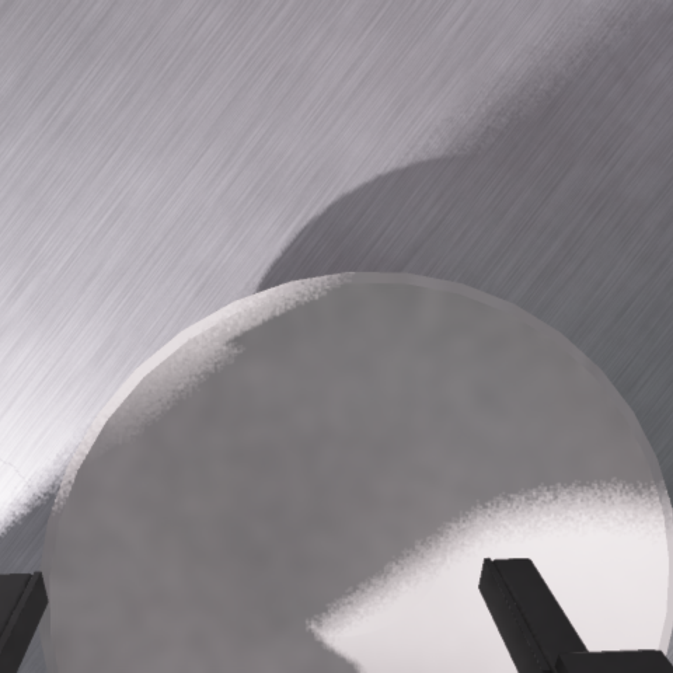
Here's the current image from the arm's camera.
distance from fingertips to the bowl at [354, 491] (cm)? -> 7.1
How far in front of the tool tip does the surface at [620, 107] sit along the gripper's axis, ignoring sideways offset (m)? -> 0.111
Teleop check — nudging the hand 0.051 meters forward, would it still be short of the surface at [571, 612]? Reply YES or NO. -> NO.
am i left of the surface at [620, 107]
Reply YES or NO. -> YES.
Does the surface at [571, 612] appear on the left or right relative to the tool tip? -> right
